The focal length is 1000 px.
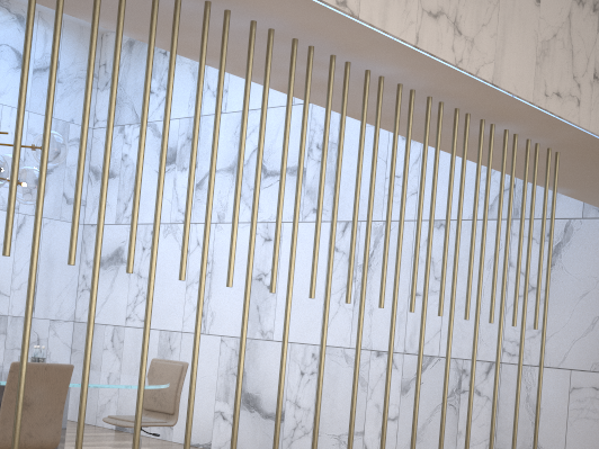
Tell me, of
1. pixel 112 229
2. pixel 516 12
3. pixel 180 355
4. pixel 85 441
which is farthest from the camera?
pixel 112 229

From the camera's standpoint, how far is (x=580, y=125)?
520cm

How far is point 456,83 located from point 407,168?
45 cm

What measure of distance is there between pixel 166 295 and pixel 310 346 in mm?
2244

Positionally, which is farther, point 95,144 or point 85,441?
point 95,144

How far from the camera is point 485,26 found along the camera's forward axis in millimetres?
4473

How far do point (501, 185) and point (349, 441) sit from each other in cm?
169

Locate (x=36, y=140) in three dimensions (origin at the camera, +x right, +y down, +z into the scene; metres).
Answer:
(-2.03, -0.65, 7.63)

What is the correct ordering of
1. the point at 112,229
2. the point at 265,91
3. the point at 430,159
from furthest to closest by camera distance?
the point at 112,229, the point at 430,159, the point at 265,91

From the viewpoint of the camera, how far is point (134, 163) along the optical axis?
40.0ft

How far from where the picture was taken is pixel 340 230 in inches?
395

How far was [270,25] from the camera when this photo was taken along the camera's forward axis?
154 inches

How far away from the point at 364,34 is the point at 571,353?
16.8 ft

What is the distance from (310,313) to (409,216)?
4.80ft

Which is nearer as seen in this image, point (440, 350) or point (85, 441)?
point (440, 350)

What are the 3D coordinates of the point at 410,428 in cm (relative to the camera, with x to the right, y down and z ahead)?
(102, 187, 918)

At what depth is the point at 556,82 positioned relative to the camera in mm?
4998

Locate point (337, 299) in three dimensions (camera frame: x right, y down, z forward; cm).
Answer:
(37, 75, 993)

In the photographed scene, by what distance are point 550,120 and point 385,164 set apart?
15.3ft

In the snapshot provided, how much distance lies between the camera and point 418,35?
160 inches

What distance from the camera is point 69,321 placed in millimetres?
12501

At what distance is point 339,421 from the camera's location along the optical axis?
31.8 feet

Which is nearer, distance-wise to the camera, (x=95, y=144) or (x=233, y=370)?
(x=233, y=370)
